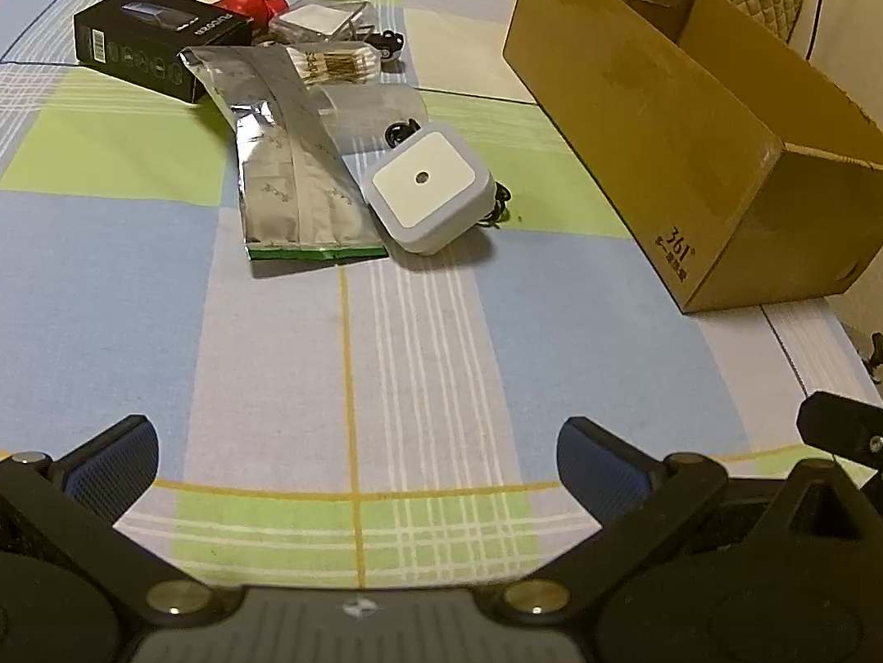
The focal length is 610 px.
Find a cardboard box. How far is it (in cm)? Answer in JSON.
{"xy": [745, 174], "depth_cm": 29.7}
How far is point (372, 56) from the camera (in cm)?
44.4
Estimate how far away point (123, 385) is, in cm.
26.7
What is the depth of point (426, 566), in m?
0.23
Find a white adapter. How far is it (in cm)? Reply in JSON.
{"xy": [432, 184], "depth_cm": 34.2}
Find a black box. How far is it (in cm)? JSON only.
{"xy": [131, 37], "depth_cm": 40.5}
